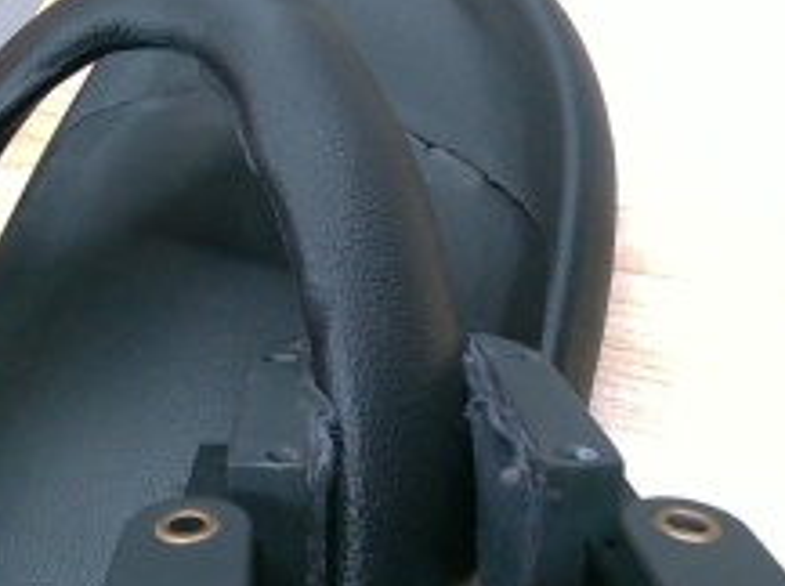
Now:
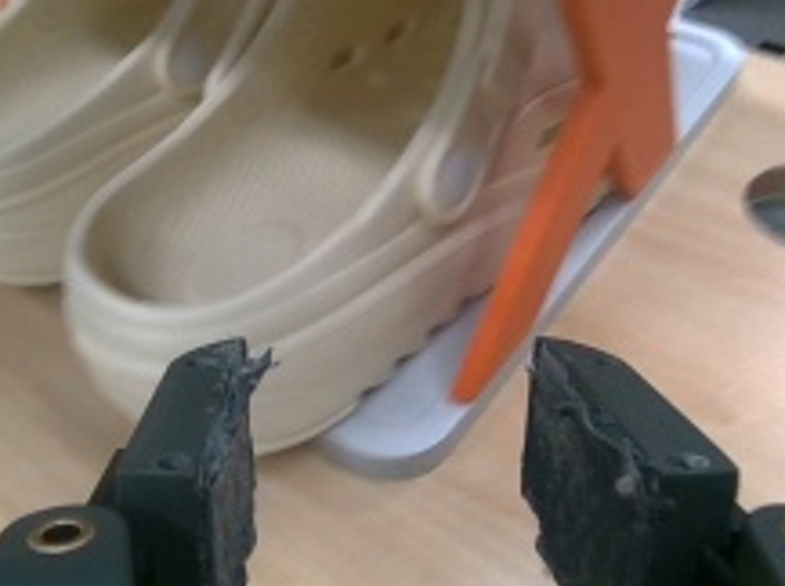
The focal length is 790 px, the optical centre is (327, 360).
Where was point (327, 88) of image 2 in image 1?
out of view
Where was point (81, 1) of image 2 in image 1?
out of view
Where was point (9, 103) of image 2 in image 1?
out of view
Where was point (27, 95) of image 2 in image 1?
out of view
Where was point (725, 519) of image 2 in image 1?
on the gripper
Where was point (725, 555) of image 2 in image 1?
on the gripper
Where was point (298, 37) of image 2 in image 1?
out of view
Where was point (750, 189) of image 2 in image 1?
out of view
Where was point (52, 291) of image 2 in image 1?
out of view
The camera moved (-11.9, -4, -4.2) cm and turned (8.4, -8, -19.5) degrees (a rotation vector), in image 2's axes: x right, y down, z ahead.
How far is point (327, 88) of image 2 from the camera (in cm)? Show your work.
Same point in image 1: out of view, so can't triangulate
Depth ~ 26.2 cm
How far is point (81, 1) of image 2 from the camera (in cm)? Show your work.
Same point in image 1: out of view, so can't triangulate
Depth ~ 29.5 cm
